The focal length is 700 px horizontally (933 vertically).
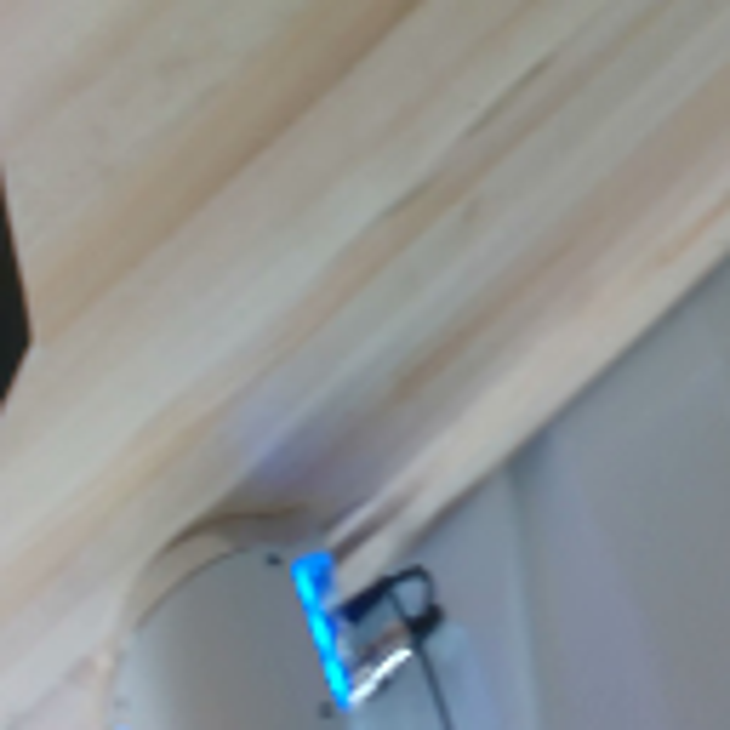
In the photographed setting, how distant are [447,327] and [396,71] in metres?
0.172

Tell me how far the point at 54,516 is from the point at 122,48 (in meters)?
0.208

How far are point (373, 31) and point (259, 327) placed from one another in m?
0.138

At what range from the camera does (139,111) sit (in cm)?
30.1

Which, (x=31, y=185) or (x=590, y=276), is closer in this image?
(x=31, y=185)

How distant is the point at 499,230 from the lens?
1.516 feet

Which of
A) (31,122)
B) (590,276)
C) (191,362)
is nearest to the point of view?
(31,122)

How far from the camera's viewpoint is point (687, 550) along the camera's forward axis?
0.609 metres

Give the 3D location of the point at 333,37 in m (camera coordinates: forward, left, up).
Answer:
(0.325, 0.015, 0.112)

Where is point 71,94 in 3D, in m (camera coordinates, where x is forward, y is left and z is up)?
(0.284, 0.118, 0.081)

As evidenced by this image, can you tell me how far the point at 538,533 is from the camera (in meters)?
0.641

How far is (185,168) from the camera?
0.325 meters

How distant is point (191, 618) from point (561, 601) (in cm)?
33.3

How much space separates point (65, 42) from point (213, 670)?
0.289m

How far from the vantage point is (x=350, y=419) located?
493 mm

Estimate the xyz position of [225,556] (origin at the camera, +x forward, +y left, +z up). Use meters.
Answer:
(0.465, 0.093, -0.095)

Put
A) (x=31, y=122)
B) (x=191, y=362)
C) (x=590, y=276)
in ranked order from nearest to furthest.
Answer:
(x=31, y=122)
(x=191, y=362)
(x=590, y=276)

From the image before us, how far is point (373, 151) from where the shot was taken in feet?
1.223

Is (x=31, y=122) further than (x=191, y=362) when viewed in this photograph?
No

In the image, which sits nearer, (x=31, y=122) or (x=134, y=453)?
(x=31, y=122)

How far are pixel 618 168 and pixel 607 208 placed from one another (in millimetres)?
26

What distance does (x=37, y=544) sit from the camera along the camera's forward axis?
40.0 centimetres

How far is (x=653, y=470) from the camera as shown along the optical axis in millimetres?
633
